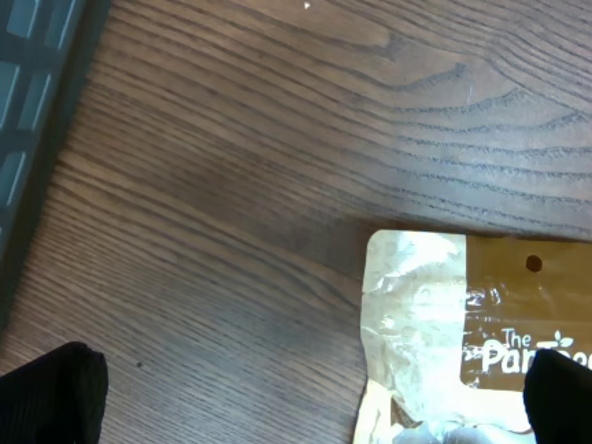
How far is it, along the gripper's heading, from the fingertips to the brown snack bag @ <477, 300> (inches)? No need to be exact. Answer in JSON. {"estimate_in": 3}
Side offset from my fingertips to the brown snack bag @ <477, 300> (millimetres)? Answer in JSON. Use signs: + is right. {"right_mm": 73}
